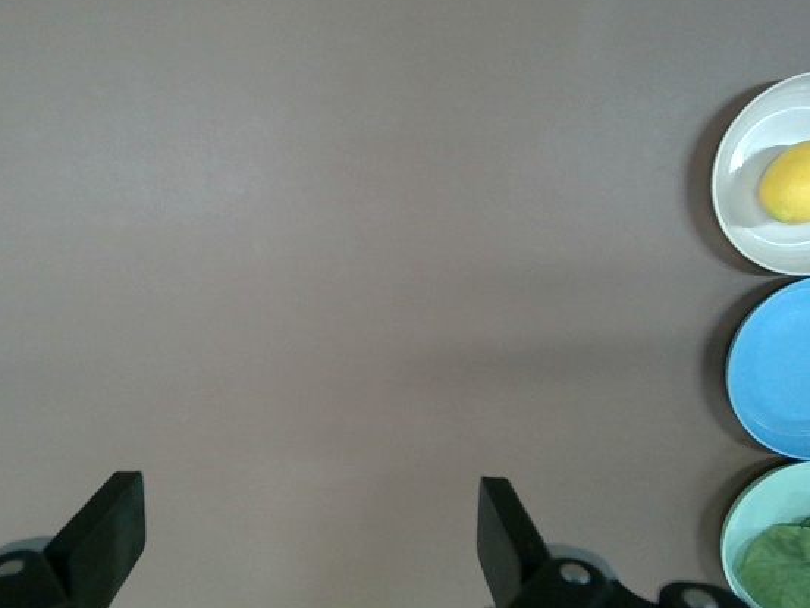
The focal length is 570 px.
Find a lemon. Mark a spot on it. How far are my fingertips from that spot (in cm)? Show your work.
Where the fingertips would meet: pixel (312, 505), depth ~ 16.4 cm
Lemon: pixel (791, 181), depth ~ 52.2 cm
Forward = object depth - fingertip depth = 52.2 - 16.4 = 35.8 cm
Right of the fingertips ~ 42.1 cm
Down from the fingertips ~ -16.3 cm
Total distance = sqrt(forward**2 + right**2 + down**2) = sqrt(35.8**2 + 42.1**2 + (-16.3)**2) = 57.6 cm
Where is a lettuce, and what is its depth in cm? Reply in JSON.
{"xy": [776, 570], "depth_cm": 60.7}
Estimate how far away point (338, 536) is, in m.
0.63
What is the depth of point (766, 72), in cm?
56.8
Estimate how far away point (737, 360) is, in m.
0.58
